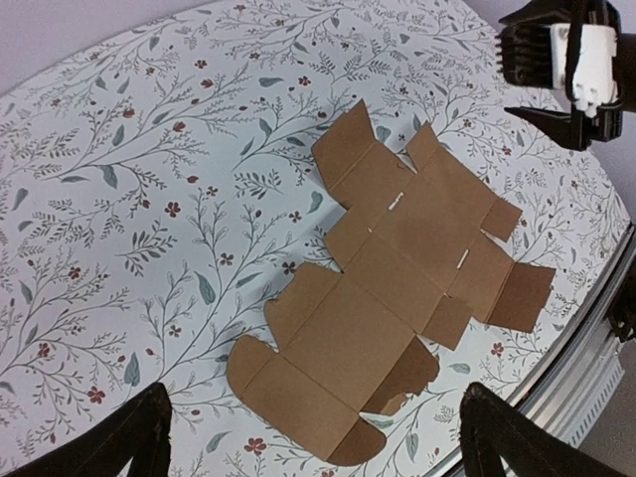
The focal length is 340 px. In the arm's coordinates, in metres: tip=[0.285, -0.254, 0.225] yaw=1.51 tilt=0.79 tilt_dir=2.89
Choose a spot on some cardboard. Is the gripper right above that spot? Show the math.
Cardboard: pixel (420, 263)
Going straight down, the gripper lands at: (272, 367)
Gap right in the picture ≈ 0.158 m
Gap up in the picture ≈ 0.108 m
Picture right, in the arm's axes = (cos(yaw), sin(yaw)) = (cos(1.51), sin(1.51)) = (0.061, 0.998)
Picture up, in the arm's axes = (-sin(yaw), cos(yaw)) = (-0.998, 0.061)
Move = gap right × picture right + gap up × picture up = 0.158 × (0.061, 0.998) + 0.108 × (-0.998, 0.061) = (-0.098, 0.164) m
Target = tip + move = (0.285, -0.254) + (-0.098, 0.164) = (0.187, -0.090) m
Distance to move = √((-0.098)² + 0.164²) = 0.191 m
Lined up (within 0.02 m)? 0.191 ≥ 0.02, so no
